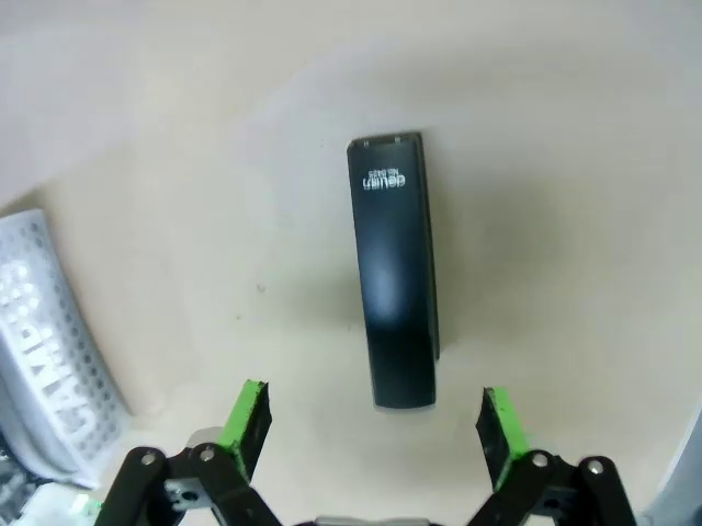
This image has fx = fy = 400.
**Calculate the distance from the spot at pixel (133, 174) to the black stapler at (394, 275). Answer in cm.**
16.6

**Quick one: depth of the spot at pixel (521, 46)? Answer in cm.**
15.0

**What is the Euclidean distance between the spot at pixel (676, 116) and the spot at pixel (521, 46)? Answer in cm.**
9.3

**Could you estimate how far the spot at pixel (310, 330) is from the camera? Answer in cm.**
22.4

